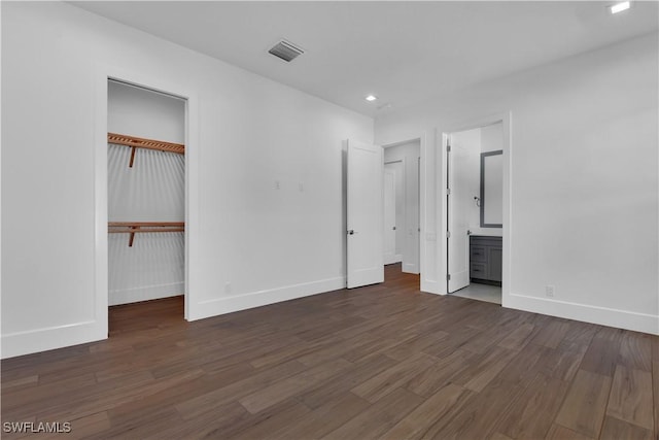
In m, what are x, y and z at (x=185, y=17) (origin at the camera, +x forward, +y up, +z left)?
(2.79, 1.84, 1.31)

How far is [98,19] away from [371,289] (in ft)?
14.9

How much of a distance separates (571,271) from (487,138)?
282 centimetres

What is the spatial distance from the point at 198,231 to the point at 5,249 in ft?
4.83

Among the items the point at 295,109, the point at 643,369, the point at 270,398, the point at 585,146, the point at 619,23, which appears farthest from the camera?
the point at 295,109

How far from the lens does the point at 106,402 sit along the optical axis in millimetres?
1844

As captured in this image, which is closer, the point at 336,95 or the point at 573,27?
the point at 573,27

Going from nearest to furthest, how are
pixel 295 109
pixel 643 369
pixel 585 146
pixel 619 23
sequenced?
pixel 643 369, pixel 619 23, pixel 585 146, pixel 295 109

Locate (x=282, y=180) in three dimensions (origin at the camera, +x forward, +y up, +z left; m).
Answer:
(4.18, 0.53, 0.64)

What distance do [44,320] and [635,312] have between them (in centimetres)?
540

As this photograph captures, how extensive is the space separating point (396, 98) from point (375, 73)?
2.91 ft

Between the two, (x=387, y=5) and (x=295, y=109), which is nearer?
(x=387, y=5)

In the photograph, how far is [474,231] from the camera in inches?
214

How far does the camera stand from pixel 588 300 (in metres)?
3.28

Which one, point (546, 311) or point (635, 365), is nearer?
point (635, 365)

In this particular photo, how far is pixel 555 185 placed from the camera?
349 centimetres

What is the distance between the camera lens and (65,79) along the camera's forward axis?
2664 mm

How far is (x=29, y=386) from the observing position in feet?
6.58

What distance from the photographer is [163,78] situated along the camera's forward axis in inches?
125

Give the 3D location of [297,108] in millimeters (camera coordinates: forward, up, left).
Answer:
(4352, 1574, 459)

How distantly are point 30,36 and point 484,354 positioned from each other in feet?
14.8

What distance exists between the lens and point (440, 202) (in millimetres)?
4484

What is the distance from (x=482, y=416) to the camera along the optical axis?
5.58 ft
